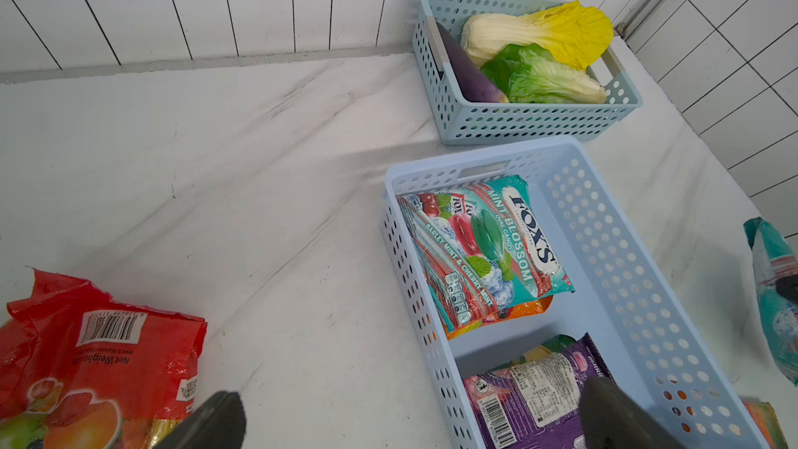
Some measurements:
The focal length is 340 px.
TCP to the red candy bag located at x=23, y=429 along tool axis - 0.06 m
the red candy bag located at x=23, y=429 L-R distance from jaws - left 0.22 m
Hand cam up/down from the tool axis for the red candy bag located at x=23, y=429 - down
